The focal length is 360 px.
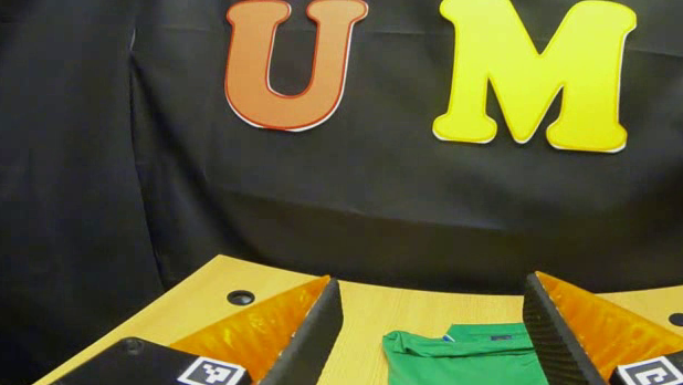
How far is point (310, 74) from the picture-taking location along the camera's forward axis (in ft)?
2.009

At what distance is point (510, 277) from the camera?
639 mm

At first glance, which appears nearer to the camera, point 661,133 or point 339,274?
point 661,133

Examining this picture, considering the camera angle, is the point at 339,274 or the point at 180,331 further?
the point at 339,274

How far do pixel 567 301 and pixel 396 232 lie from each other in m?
0.572

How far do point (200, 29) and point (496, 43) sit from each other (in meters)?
0.596

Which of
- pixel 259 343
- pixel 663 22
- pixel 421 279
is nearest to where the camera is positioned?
pixel 259 343

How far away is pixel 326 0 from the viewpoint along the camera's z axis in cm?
54.9

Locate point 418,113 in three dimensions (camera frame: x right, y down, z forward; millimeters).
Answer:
(127, -151, 570)

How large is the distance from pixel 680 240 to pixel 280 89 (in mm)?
882

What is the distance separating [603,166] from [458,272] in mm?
368

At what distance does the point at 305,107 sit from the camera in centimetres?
63.8

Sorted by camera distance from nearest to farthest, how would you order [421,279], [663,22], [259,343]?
1. [259,343]
2. [663,22]
3. [421,279]

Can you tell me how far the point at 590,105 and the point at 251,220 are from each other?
28.56 inches

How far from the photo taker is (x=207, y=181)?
0.779 meters

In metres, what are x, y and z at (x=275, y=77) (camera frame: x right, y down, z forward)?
(-0.133, -0.237, 0.634)

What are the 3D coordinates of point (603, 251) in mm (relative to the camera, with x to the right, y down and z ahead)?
(491, 153, 540)

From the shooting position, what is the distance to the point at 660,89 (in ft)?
1.311

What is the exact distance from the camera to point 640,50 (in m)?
0.398

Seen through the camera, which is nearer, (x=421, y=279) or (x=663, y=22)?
(x=663, y=22)

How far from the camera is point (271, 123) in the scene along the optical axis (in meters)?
0.675

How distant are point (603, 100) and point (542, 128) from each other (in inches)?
5.05

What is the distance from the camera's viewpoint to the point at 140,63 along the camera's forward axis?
2.378 ft
